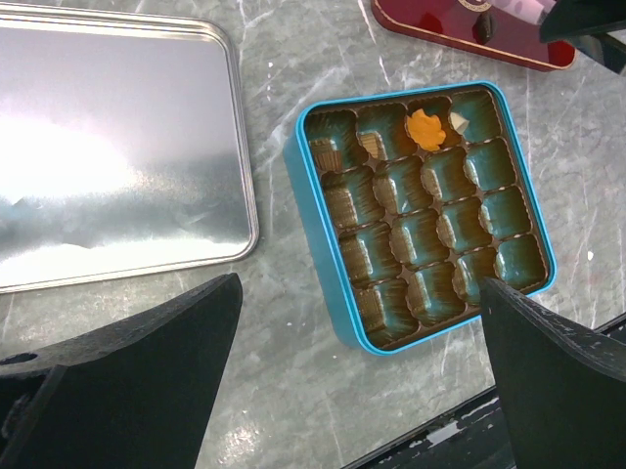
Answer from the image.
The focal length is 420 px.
### After a horizontal flip of this frame, like a selfie preview, where would the orange flower-shaped cookie near (426,132) appear: right or left?
left

### On which side should I place a label so it stays clear of the orange flower-shaped cookie near (426,132), right or left?
left

